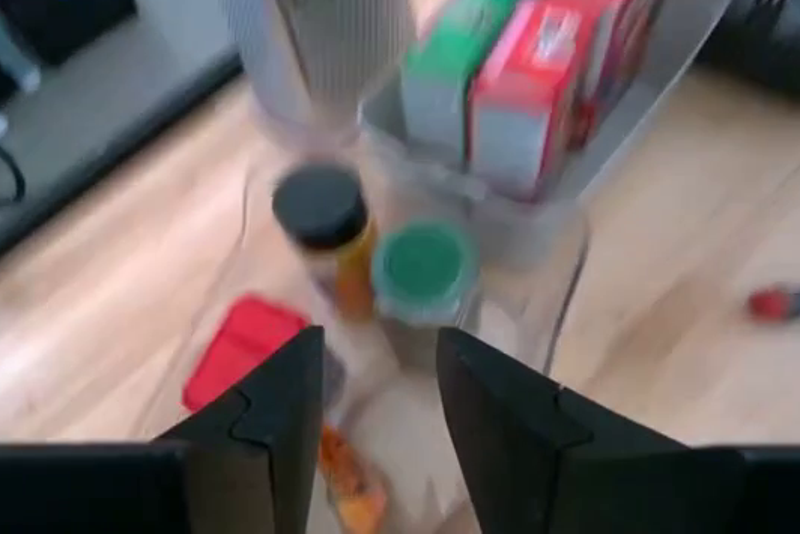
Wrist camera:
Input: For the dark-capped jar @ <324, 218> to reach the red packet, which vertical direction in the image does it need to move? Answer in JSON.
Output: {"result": "down"}
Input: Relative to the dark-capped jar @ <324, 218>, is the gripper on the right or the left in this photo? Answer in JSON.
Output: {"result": "right"}
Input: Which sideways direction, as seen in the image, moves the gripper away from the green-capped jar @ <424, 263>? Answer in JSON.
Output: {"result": "left"}
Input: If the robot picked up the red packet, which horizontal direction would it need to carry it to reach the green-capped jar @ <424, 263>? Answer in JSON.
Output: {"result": "right"}
